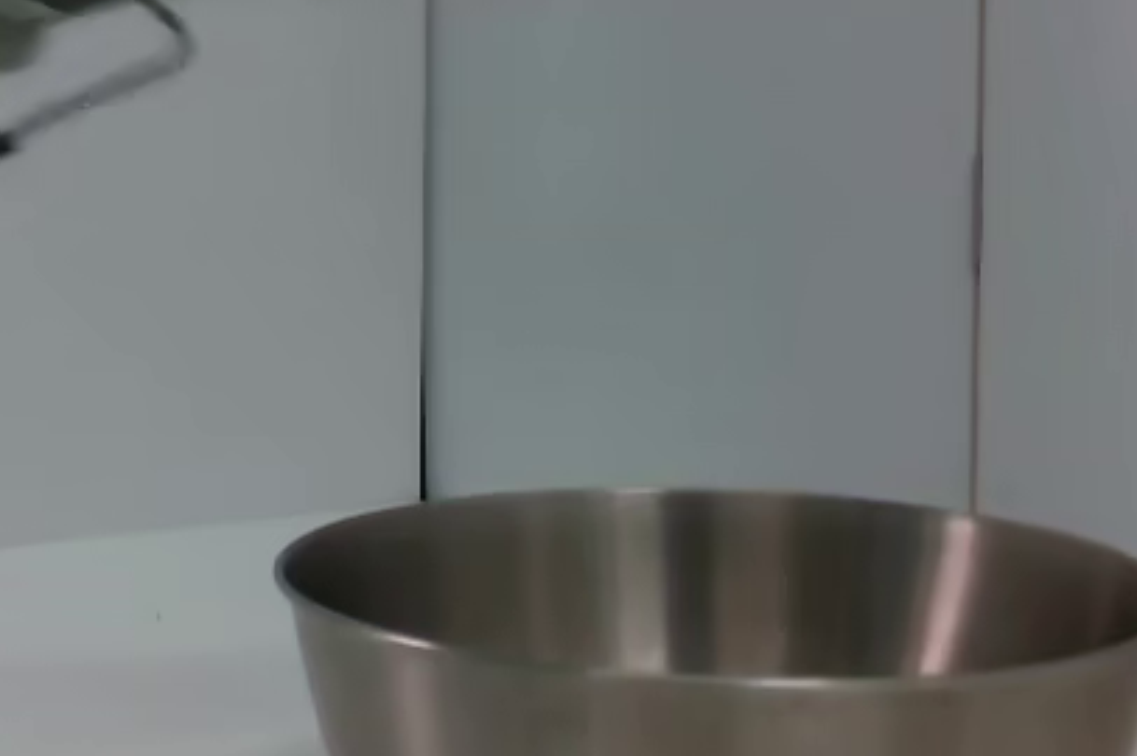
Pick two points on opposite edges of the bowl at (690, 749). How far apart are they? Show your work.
Real size: about 17.7 cm
Opposite edges: (329, 747), (1132, 747)
Size in the image = 1132 - 329 = 803 px
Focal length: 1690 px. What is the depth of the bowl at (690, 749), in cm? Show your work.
Depth = focal length * real size / size in the image = 1690 * 17.7 / 803 = 37.3 cm
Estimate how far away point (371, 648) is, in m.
0.39
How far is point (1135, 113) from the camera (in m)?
0.63
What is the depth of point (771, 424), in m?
0.80
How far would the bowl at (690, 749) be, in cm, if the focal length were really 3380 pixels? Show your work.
Depth = focal length * real size / size in the image = 3380 * 17.7 / 803 = 74.5 cm
